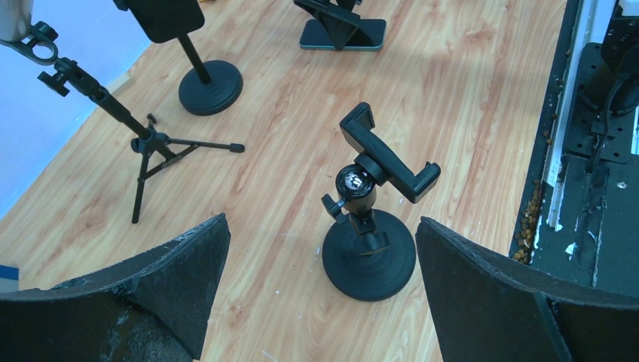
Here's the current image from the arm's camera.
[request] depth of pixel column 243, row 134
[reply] 51.2cm
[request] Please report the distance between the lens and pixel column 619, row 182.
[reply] 38.9cm
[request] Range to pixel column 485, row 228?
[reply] 39.6cm
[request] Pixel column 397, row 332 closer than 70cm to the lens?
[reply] yes
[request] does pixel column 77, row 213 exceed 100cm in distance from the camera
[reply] no
